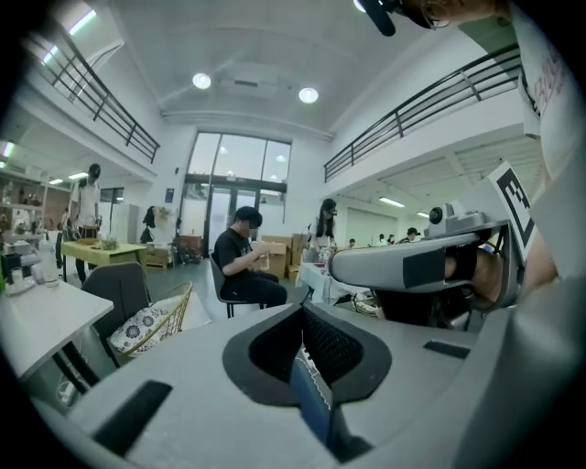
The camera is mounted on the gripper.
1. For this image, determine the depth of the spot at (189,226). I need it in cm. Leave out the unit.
362.4
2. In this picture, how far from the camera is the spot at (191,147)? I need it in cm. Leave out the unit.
341.8
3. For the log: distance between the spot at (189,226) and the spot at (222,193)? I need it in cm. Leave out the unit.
145.3
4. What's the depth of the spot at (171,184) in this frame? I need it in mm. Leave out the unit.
3156
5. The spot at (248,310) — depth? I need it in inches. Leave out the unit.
61.2
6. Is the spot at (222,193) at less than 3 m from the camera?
No.
